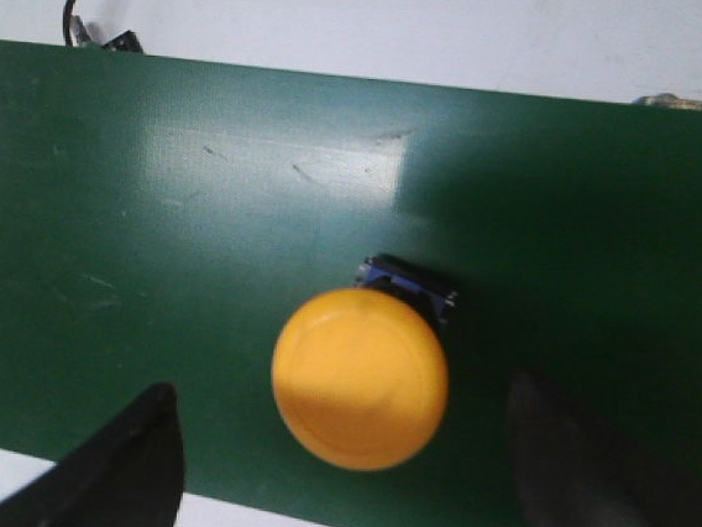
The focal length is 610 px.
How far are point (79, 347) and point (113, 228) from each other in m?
0.046

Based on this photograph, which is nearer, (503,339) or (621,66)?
(503,339)

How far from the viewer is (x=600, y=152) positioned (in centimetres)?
18.4

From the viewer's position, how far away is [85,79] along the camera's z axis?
0.212 metres

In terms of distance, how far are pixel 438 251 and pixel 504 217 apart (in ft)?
0.076

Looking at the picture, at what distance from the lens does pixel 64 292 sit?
22.0 centimetres

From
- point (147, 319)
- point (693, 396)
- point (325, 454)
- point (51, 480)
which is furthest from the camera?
point (147, 319)

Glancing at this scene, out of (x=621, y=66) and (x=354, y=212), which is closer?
(x=354, y=212)

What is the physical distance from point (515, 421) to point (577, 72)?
171 mm

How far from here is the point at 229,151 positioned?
204 millimetres

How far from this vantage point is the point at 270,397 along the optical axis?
0.209 meters

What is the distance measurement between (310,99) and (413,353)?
0.109 m

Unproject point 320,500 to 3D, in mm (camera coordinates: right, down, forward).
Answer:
(-10, 81, 209)

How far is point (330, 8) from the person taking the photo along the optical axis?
0.829 ft

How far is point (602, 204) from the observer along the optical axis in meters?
0.185

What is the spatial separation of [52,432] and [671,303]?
0.216 metres

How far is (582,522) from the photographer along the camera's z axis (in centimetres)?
8.7

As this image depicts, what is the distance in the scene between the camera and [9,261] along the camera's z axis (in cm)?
22.3

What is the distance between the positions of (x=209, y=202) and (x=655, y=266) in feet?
0.466

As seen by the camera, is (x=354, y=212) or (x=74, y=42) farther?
(x=74, y=42)

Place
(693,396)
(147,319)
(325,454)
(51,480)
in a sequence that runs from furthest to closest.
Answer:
(147,319), (693,396), (325,454), (51,480)

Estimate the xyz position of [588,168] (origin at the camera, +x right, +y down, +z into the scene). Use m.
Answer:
(0.071, -0.028, 0.184)

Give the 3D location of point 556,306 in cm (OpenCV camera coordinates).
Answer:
(6.3, 1.3, 19.0)
